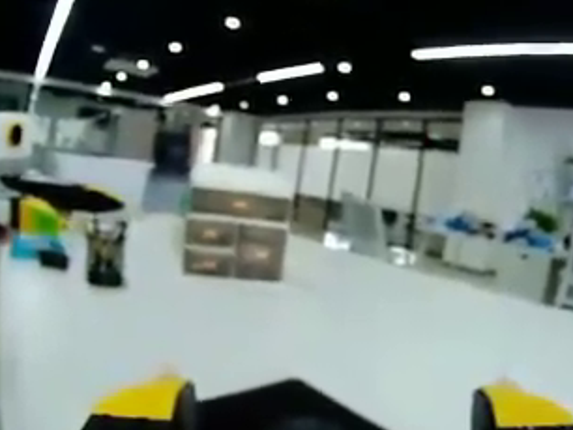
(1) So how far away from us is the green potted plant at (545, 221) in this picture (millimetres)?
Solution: 2898 mm.
